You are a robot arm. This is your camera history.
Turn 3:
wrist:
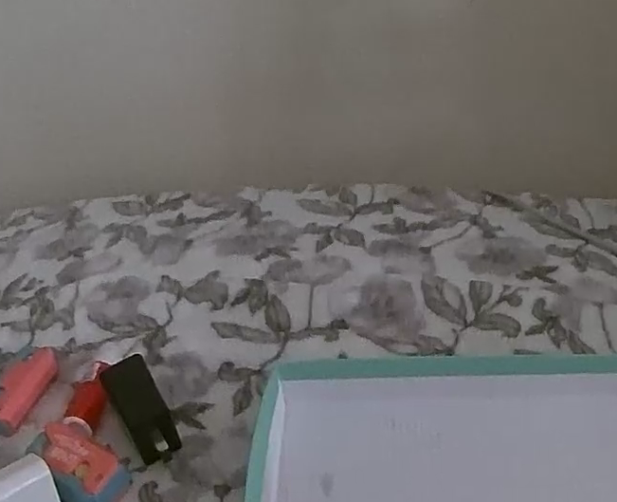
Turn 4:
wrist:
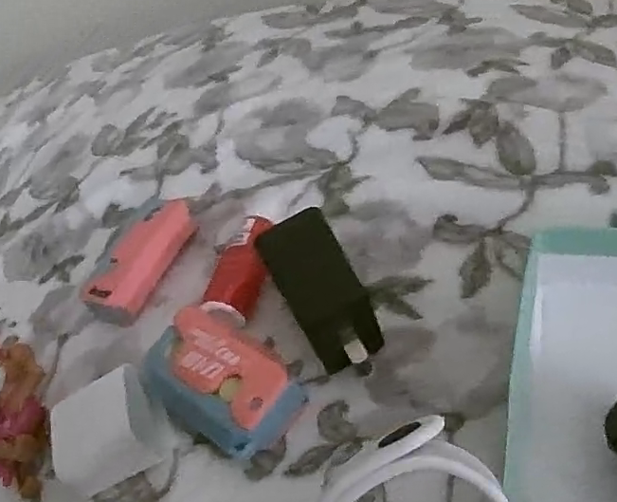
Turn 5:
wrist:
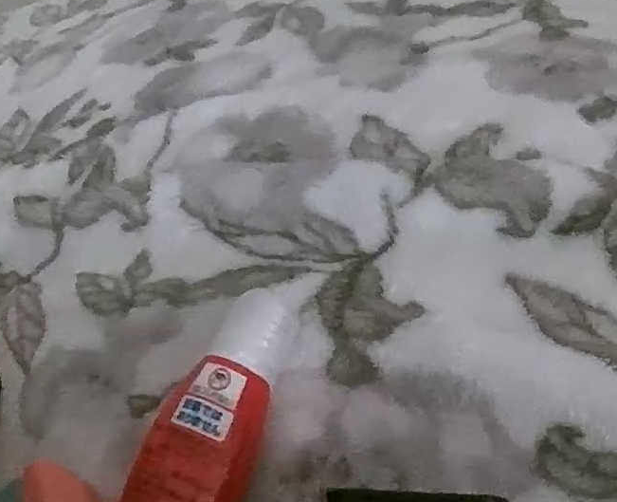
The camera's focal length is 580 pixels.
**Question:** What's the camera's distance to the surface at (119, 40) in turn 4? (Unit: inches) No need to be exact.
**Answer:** Looks like 24 in.

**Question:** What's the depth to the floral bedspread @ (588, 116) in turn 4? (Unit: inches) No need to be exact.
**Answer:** Around 11 in.

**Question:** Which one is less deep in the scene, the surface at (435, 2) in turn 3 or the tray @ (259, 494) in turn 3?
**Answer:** the tray @ (259, 494) in turn 3

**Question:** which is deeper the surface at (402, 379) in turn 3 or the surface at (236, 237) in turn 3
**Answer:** The surface at (236, 237) in turn 3 is farther.

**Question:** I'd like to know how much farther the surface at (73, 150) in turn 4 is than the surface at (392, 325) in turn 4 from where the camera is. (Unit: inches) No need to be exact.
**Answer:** Close to 9 in.

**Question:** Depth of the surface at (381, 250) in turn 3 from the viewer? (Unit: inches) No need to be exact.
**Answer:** Maybe 19 in.

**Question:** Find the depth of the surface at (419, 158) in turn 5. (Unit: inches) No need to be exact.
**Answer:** Close to 8 in.

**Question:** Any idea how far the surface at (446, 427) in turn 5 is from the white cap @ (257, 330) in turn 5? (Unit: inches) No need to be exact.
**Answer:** My estimate is 2 in.

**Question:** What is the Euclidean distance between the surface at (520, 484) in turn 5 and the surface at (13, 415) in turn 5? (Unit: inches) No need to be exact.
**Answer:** About 6 in apart.

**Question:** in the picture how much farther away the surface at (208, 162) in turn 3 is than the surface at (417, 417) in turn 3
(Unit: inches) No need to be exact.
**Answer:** 13 in behind.

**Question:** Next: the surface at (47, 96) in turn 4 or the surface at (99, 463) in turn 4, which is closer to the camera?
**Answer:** That's the surface at (99, 463) in turn 4.

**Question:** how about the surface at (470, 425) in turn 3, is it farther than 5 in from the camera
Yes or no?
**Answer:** Yes.

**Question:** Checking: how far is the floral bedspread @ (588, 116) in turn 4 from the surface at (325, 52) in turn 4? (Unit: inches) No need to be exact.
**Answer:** About 8 in apart.

